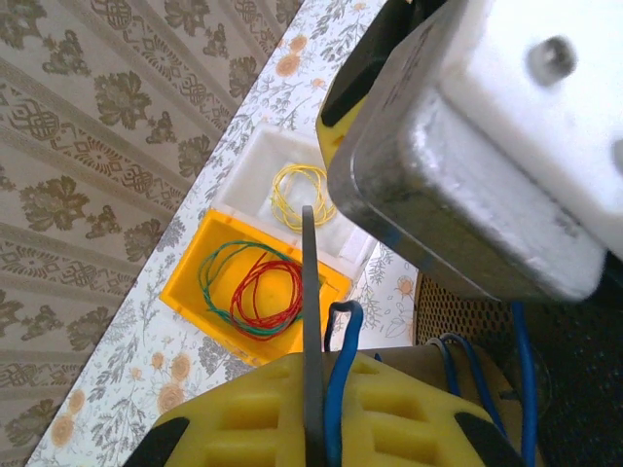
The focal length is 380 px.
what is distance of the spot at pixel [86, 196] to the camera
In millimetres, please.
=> Maybe 447 mm.
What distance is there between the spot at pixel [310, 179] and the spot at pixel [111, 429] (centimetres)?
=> Roughly 41.7 cm in a straight line.
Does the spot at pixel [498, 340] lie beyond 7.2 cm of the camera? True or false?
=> True
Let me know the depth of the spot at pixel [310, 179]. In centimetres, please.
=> I'd say 49.0 cm.
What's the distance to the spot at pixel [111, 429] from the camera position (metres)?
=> 0.490 m or so.
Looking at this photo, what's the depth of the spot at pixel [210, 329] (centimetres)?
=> It's roughly 39.4 cm from the lens.
